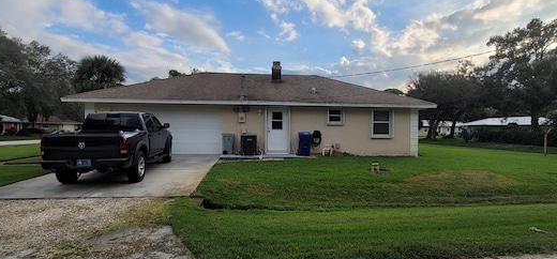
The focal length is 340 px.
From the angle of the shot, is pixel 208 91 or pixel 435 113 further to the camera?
pixel 435 113

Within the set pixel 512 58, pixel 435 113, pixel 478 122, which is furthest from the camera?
pixel 478 122

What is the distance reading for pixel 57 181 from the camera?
885 centimetres

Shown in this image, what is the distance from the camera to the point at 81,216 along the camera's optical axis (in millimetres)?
5848

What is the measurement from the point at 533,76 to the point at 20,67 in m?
51.1

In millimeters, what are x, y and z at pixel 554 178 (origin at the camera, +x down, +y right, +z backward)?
(1365, 7738, -8950)

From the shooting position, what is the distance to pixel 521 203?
7069 mm

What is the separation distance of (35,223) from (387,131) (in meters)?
11.9

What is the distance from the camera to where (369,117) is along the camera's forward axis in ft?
45.3

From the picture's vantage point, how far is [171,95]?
13.5 meters

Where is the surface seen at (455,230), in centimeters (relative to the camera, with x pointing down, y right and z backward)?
(144, 253, -463)

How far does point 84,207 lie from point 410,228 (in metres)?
5.75

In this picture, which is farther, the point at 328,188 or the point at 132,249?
the point at 328,188

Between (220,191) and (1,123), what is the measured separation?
5427cm

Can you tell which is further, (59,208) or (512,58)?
(512,58)

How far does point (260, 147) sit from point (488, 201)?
852cm

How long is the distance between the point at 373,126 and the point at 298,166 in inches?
198

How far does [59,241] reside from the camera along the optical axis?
4.66 meters

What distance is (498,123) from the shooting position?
50.3 meters

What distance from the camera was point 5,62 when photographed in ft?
112

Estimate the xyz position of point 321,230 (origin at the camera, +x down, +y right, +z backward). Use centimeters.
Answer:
(144, 62, -473)

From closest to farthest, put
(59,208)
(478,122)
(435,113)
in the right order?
1. (59,208)
2. (435,113)
3. (478,122)

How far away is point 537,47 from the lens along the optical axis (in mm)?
33188
